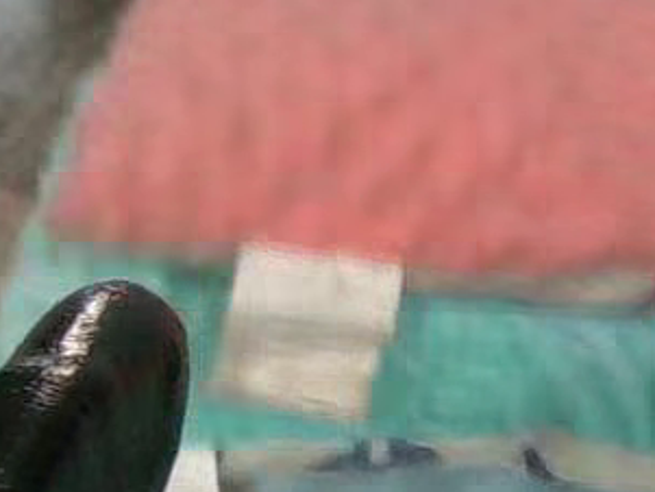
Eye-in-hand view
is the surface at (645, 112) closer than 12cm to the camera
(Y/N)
N
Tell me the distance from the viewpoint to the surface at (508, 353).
It's about 26.0cm away.
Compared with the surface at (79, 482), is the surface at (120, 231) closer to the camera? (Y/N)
N
